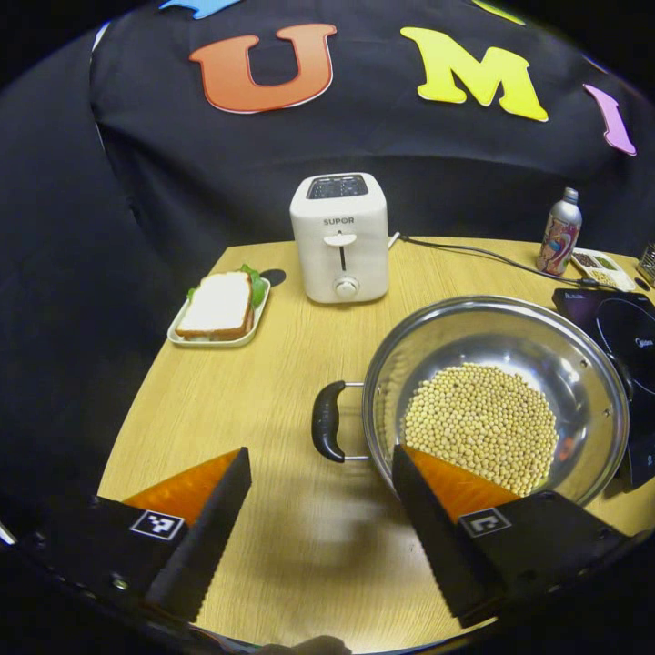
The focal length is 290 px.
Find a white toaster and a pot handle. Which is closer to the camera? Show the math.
White toaster: at (337, 203), depth ≈ 30.3 cm
Pot handle: at (325, 412), depth ≈ 20.7 cm
Compare the depths: 20.7 < 30.3
Closer to the camera: pot handle
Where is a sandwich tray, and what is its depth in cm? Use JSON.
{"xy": [171, 333], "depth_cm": 35.9}
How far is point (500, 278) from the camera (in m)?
0.400
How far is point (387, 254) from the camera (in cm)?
34.4
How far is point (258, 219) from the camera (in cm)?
59.4
